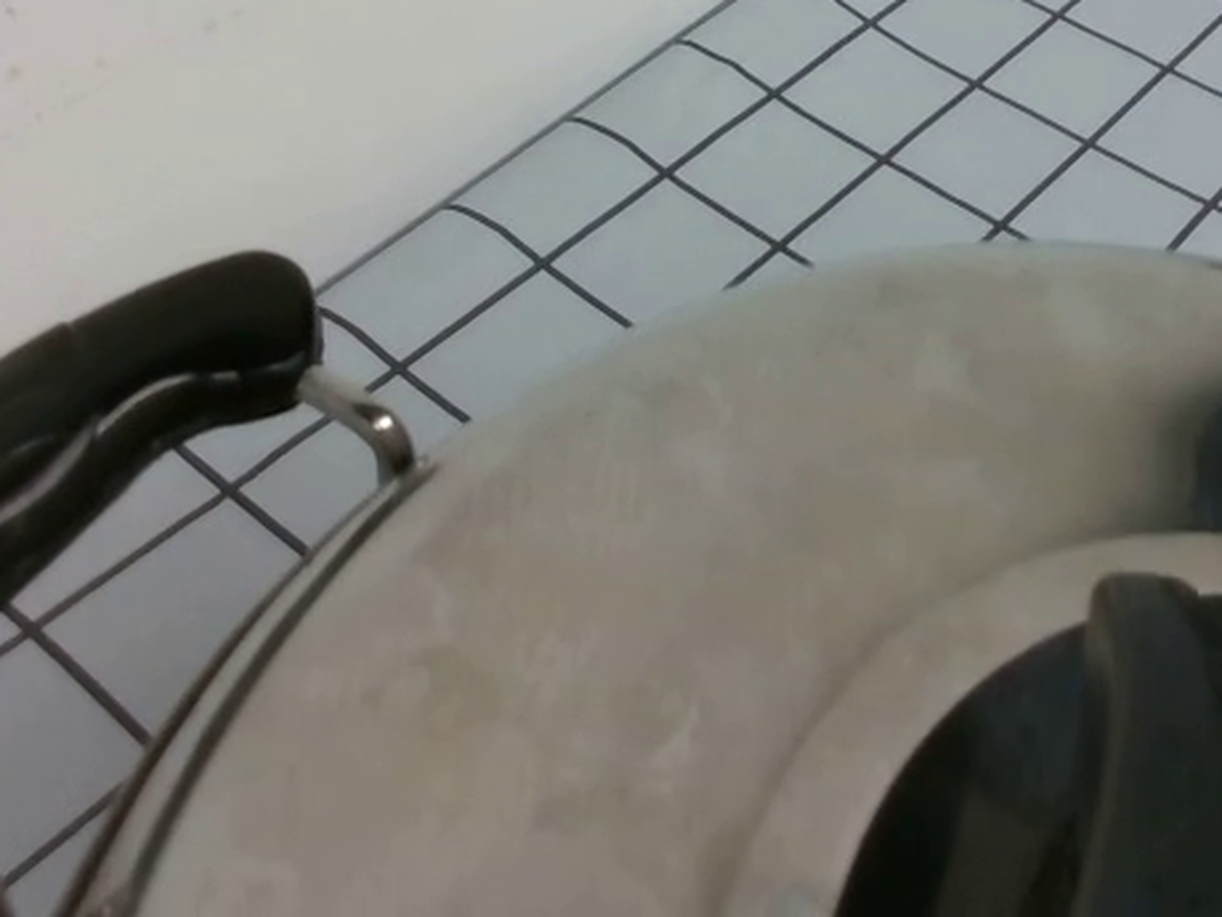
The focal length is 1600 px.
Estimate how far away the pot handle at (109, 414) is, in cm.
17.5
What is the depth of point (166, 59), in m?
0.340
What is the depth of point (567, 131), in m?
0.450
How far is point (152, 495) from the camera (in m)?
0.354
